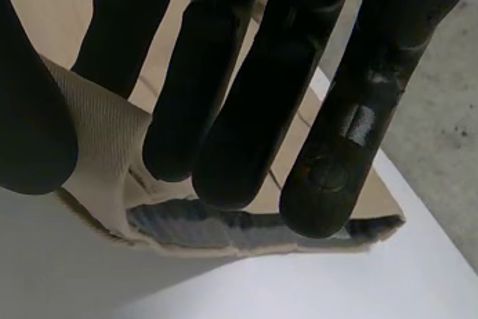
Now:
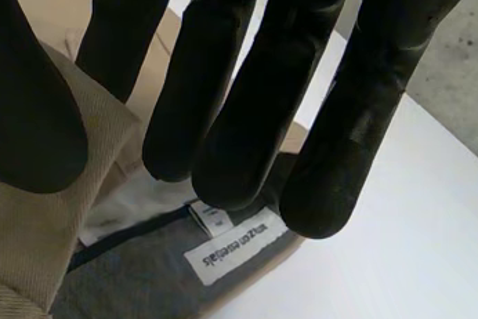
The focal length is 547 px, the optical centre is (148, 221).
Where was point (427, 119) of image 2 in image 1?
[413, 199]
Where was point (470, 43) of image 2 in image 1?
[464, 134]
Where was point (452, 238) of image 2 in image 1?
out of view
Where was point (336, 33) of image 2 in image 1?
hidden
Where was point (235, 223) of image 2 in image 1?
hidden
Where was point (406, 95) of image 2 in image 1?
[396, 171]
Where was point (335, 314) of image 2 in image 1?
out of view
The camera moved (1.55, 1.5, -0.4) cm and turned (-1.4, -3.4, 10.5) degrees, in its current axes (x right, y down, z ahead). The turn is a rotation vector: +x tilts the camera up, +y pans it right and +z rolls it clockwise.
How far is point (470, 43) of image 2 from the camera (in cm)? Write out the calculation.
Match in image 1: (464, 134)
Lens distortion: small
Corrected for the turn = (464, 134) rotated by (1.4, 3.4, -10.5) degrees = (487, 55)
Disparity in x = 487 - 470 = 17 px
Pixels from centre = 487 - 148 = 339 px
Depth = (focal length * move right - pixels from centre * move ahead) / disparity = (547 * 1.55 - 339 * (-0.4)) / 17 = (847.85 - (-135.6)) / 17 = 983.45 / 17 = 57.9 cm
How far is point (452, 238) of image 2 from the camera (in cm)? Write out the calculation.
Match in image 1: out of view, so can't triangulate
Depth by eye: about 41.2 cm
